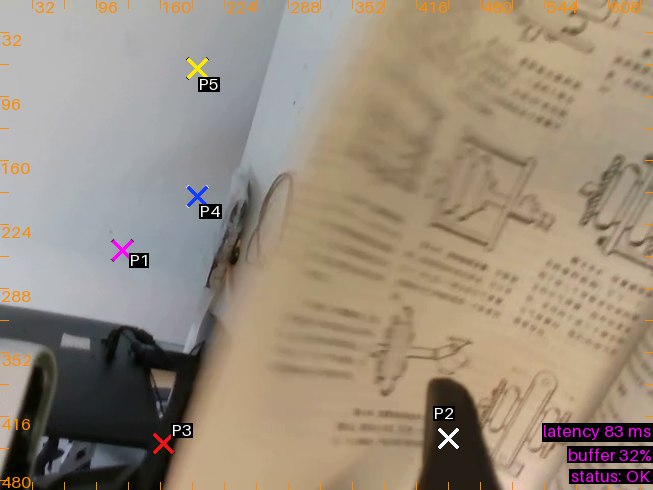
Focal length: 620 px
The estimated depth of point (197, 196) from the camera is 70cm.
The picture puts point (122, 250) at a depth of 70cm.
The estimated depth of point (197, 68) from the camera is 64cm.
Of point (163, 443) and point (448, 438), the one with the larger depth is point (163, 443).
